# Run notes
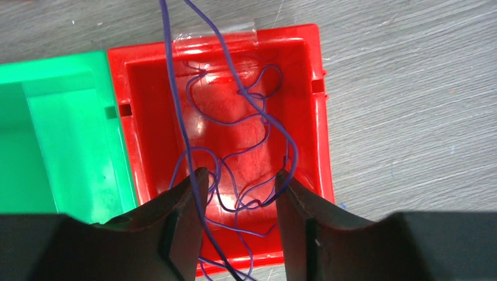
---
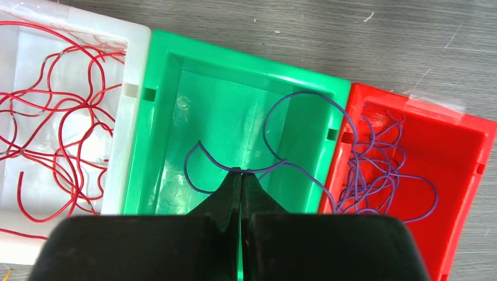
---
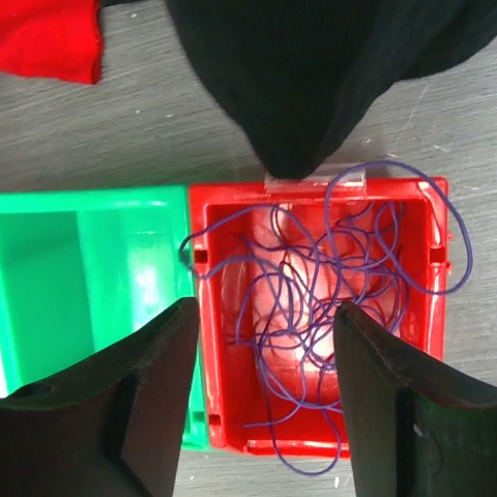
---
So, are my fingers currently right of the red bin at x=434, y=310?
Nope
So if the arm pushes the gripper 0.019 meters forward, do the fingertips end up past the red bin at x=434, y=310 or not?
Nope
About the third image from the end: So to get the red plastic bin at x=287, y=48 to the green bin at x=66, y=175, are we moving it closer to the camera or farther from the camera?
farther
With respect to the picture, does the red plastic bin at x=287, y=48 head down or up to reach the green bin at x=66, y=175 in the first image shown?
down
